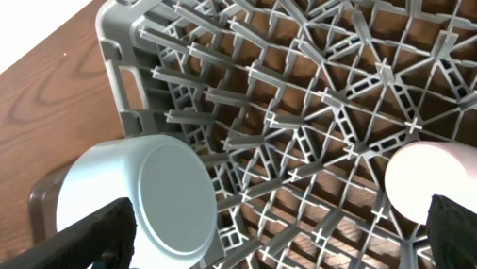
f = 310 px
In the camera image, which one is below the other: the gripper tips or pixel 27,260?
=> pixel 27,260
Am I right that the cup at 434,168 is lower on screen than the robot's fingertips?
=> no
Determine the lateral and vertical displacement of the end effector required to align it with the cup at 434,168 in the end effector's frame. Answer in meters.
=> 0.104 meters right; 0.053 meters down
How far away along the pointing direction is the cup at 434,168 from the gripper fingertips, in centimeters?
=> 10.4 centimeters
